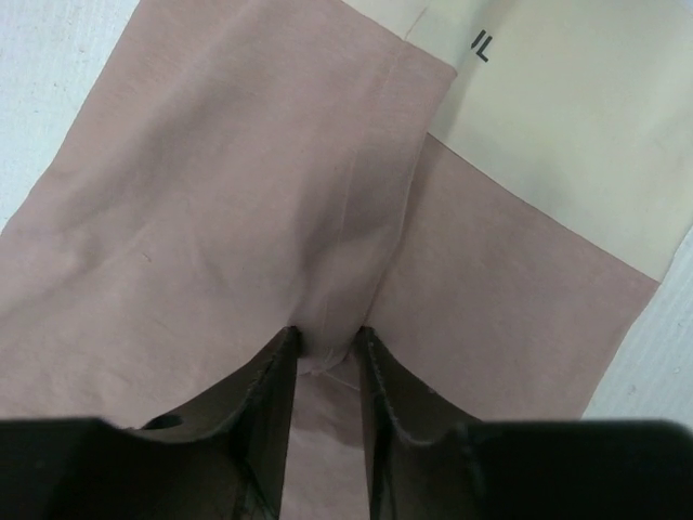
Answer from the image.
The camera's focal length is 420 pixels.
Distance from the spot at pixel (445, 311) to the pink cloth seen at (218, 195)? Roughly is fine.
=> Approximately 87 mm.
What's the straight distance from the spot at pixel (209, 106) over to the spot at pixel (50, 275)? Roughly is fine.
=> Around 90 mm.
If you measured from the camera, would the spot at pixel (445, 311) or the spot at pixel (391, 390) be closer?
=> The spot at pixel (391, 390) is closer.
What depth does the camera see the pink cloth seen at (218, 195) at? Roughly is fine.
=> Roughly 146 mm from the viewpoint.
